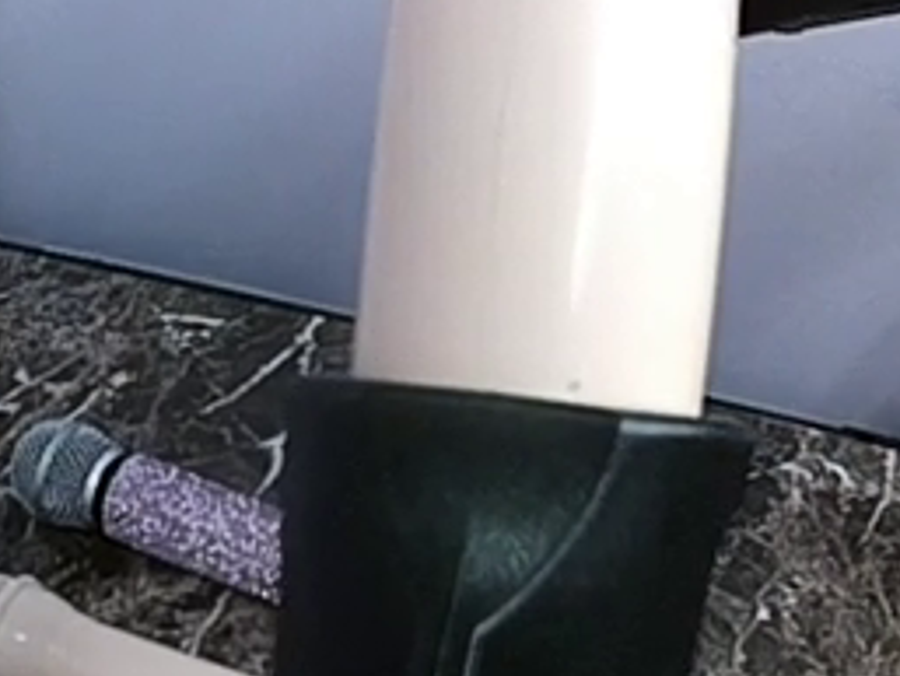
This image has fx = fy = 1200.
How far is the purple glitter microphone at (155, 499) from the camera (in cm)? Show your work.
Physical size ~ 3.7 cm
Opposite edges: (138, 547), (167, 467)
Size in pixels = sqrt((167 - 138)**2 + (547 - 467)**2) = 85 px
Depth = focal length * physical size / size in pixels = 1200 * 3.7 / 85 = 52.2 cm
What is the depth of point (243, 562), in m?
0.51
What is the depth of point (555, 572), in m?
0.09
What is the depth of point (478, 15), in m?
0.09
